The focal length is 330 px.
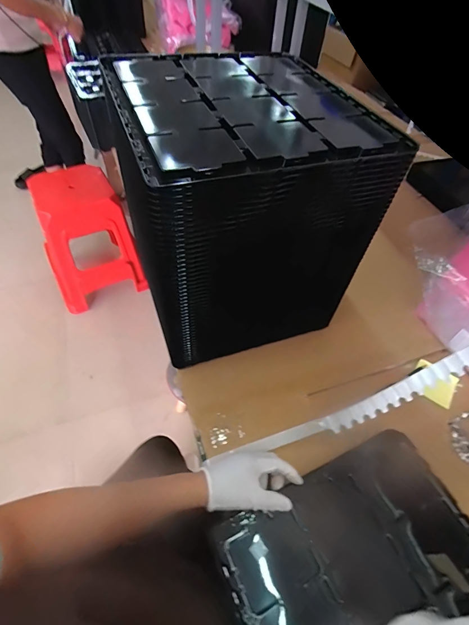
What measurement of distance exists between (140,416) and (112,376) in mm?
231

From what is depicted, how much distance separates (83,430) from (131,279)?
72.3cm

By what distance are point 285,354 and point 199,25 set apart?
135.4cm

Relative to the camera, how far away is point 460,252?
2.072 feet

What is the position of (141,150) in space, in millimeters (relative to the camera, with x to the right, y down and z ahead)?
(-107, -185, 383)

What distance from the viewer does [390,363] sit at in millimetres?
665

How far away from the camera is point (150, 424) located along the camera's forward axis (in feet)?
4.424

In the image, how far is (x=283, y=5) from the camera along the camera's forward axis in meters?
1.275

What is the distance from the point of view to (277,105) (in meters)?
0.493

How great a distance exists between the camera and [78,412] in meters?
1.350

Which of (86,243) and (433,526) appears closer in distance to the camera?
(433,526)

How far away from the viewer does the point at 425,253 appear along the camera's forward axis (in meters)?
0.684

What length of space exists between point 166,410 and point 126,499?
0.979 meters

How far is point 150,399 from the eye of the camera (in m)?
1.371

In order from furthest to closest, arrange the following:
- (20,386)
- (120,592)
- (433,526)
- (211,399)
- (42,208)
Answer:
(20,386), (42,208), (211,399), (433,526), (120,592)

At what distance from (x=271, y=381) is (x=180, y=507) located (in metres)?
0.275

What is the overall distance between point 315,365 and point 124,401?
973 mm

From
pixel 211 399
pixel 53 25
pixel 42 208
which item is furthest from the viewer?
pixel 53 25

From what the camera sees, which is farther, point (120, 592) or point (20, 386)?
point (20, 386)

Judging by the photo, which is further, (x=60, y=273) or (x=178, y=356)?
(x=60, y=273)

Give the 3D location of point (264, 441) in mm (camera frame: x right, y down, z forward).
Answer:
(47, 208, 536)

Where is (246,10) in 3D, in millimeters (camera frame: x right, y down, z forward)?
(60, -1494, 1652)

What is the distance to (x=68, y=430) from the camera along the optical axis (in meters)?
1.305
